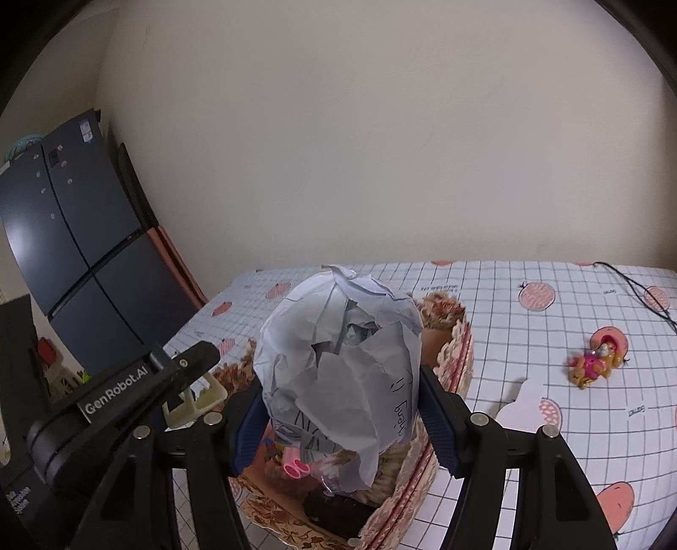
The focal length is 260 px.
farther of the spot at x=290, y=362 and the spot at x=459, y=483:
The spot at x=459, y=483.
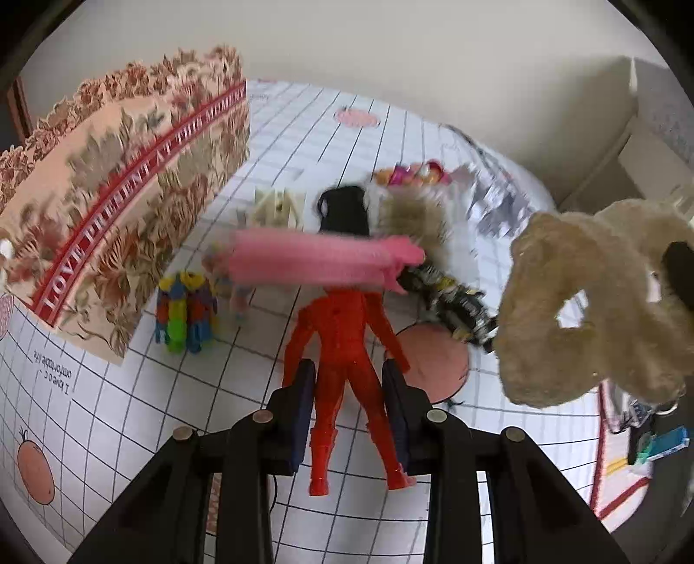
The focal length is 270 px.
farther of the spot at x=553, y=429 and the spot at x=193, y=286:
The spot at x=553, y=429.
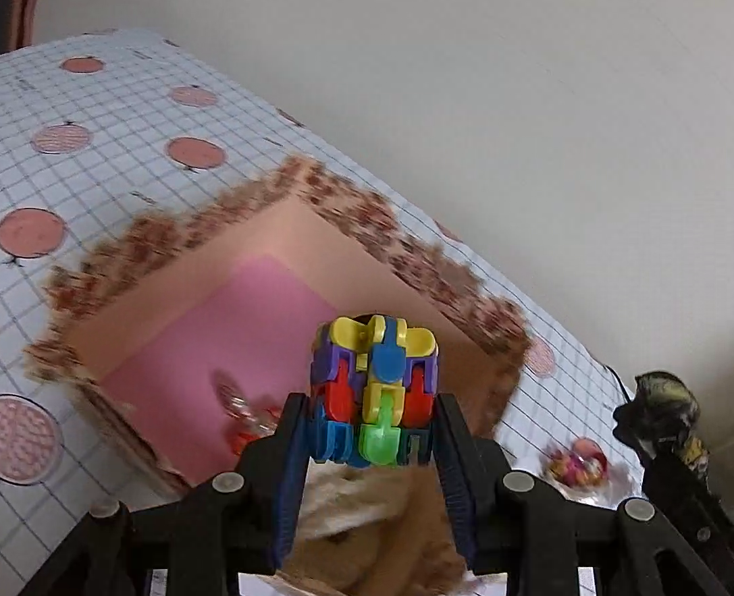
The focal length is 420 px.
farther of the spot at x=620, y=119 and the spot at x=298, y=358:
The spot at x=620, y=119.
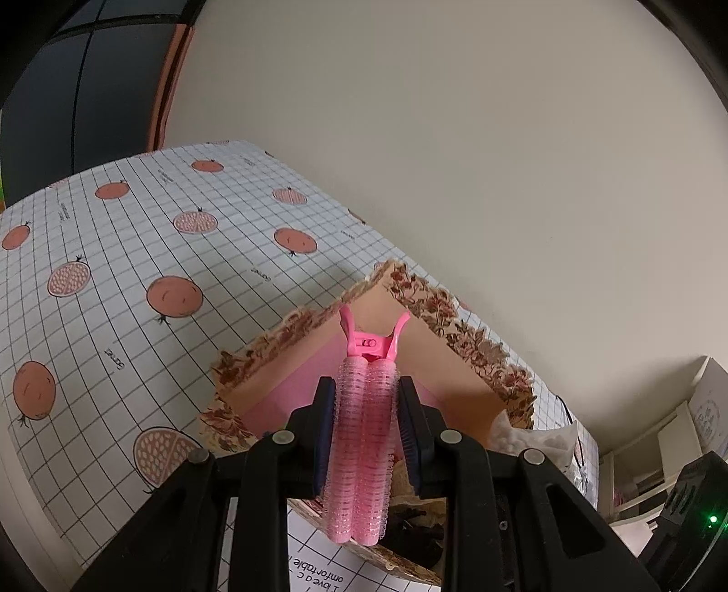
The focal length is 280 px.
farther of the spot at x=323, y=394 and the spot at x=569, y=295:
The spot at x=569, y=295.
